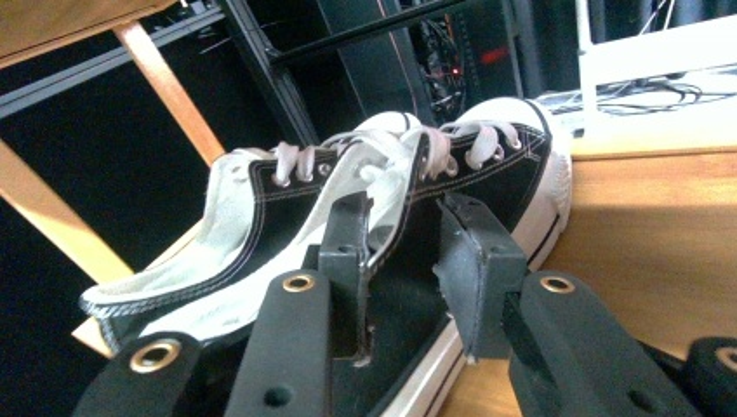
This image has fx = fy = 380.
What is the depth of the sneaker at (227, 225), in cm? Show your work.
Physical span ≈ 12.6 cm
Edges: (108, 344), (304, 149)
Span in pixels = √((304 - 108)² + (344 - 149)²) = 276 px
Depth = focal length × physical span / span in pixels = 380 × 12.6 / 276 = 17.3 cm
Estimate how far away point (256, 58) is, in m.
1.256
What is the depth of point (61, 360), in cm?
92.3
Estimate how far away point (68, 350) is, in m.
0.933
